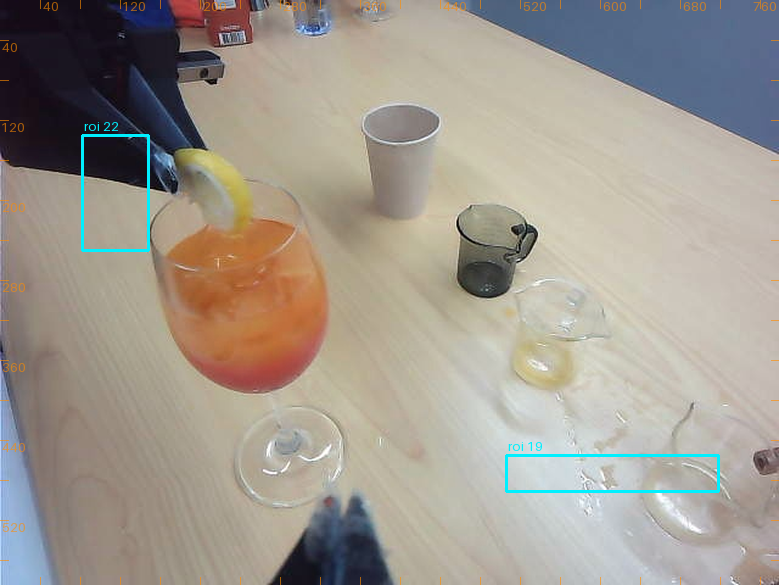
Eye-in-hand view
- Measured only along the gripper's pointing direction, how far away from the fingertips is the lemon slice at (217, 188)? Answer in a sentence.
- Looking down the gripper's axis, the fingertips are behind the lemon slice at (217, 188) by 171 mm.
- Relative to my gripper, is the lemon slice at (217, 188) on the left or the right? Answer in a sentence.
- Measured against the claw, the lemon slice at (217, 188) lies left.
